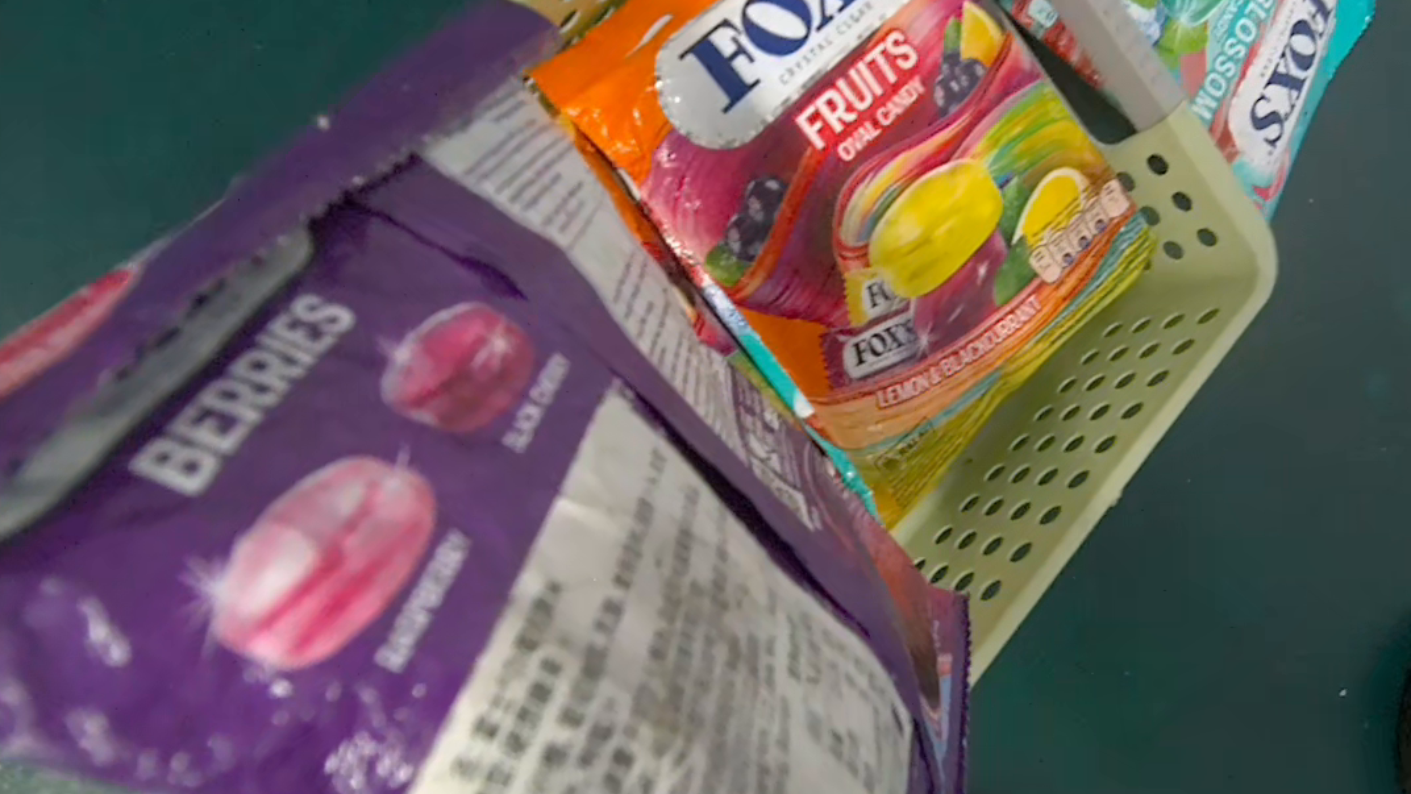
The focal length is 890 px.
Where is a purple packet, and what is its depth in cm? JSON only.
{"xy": [352, 543], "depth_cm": 5.8}
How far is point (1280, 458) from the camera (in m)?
0.412
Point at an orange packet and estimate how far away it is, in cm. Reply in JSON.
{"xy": [833, 125], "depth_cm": 26.7}
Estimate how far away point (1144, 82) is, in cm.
30.3
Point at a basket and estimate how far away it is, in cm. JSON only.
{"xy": [1044, 470], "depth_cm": 31.2}
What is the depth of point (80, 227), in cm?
26.2
